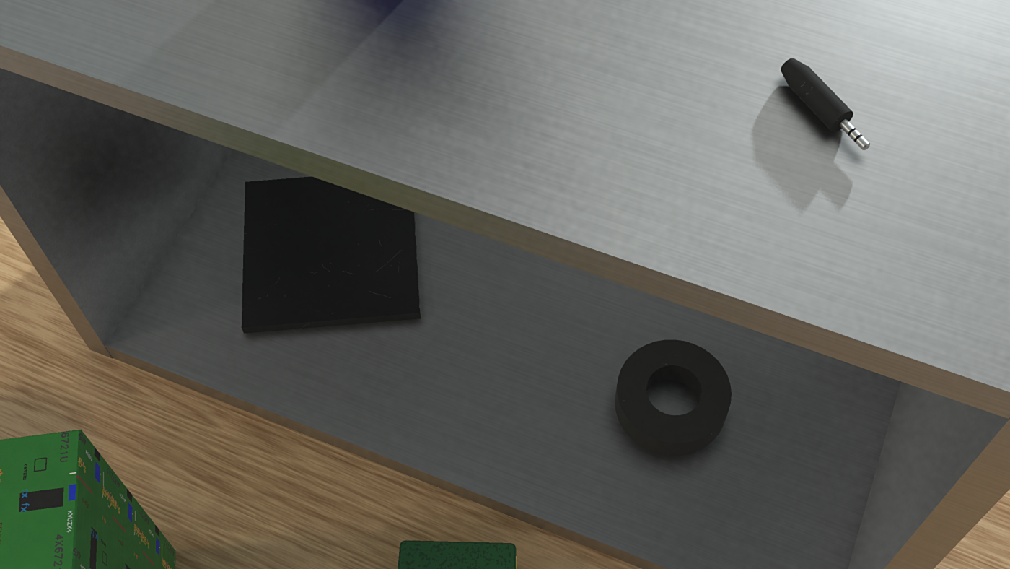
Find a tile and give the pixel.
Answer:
[325,257]

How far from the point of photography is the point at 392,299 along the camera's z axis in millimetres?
750

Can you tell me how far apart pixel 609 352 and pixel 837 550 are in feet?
0.568

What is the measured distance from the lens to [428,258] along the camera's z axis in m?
0.774

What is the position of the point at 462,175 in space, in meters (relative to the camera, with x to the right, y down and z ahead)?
(-0.015, -0.040, 0.444)

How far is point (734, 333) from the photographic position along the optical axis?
74.3cm

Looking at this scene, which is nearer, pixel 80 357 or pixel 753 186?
pixel 753 186

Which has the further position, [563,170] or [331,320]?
[331,320]

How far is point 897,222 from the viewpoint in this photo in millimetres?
431

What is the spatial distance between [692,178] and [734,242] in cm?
3.0

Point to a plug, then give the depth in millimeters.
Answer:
[821, 100], 447 millimeters

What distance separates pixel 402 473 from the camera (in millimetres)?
718

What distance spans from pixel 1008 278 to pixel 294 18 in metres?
0.285

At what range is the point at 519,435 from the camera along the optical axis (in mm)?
711

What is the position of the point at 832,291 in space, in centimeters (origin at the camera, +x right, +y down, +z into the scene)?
(11.3, 0.2, 41.7)

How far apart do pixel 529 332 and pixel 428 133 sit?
1.009 feet

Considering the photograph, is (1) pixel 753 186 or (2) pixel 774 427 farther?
(2) pixel 774 427

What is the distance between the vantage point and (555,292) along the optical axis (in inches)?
29.91

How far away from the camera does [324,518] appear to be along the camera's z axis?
2.311 ft
